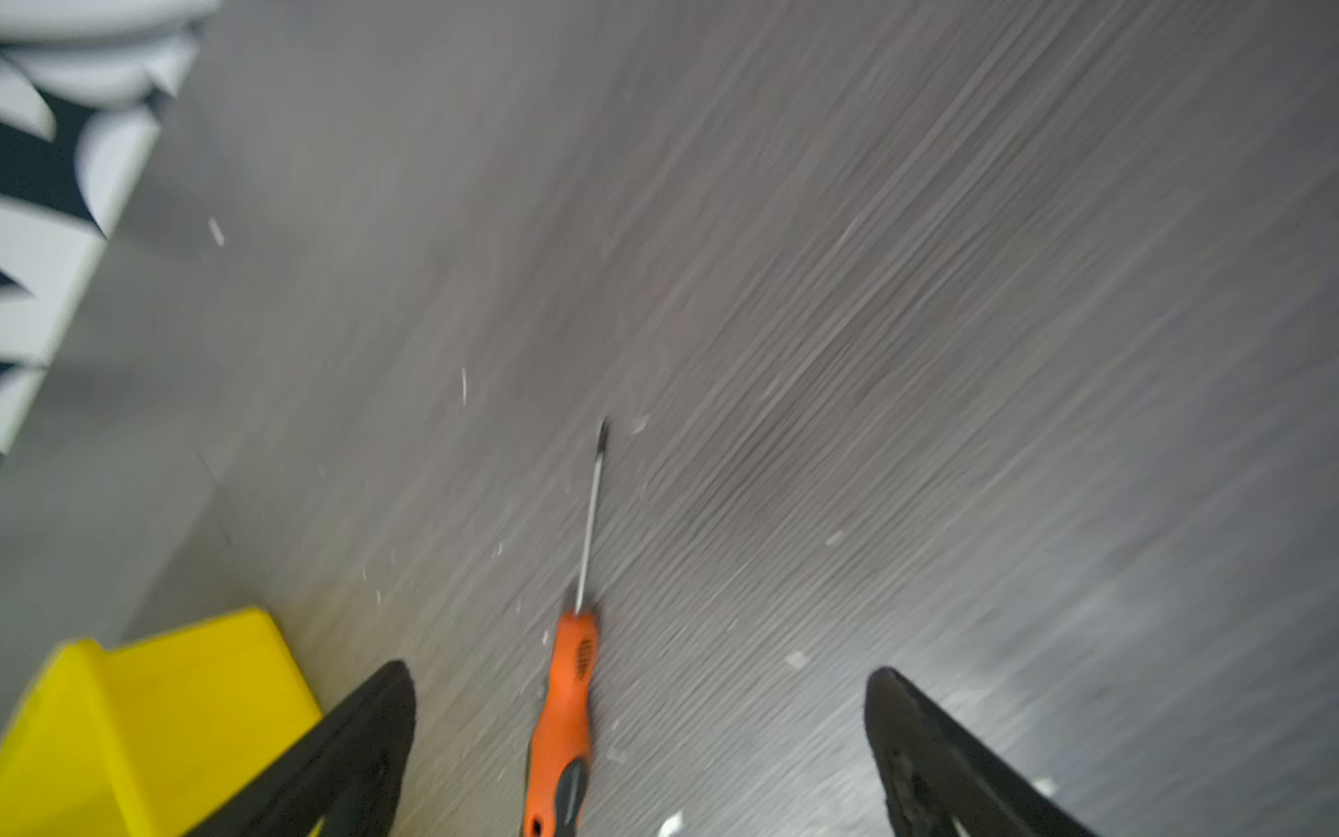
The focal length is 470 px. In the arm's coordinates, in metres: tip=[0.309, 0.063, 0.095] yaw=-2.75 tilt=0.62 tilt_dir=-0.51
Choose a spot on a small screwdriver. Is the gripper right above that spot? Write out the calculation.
Small screwdriver: pixel (560, 742)
Where the gripper would land: (738, 566)
Gap right in the image ≈ -0.065 m
Gap up in the image ≈ -0.065 m
Image right, in the arm's axes = (cos(yaw), sin(yaw)) = (cos(-2.75), sin(-2.75)) = (-0.924, -0.382)
Image up, in the arm's axes = (-sin(yaw), cos(yaw)) = (0.382, -0.924)
Move = gap right × image right + gap up × image up = -0.065 × (-0.924, -0.382) + (-0.065) × (0.382, -0.924) = (0.035, 0.085) m
Goal = tip + move = (0.309, 0.063) + (0.035, 0.085) = (0.344, 0.148) m
Length of the move = √(0.035² + 0.085²) = 0.092 m
Lined up (within 0.02 m)? 0.092 ≥ 0.02, so no
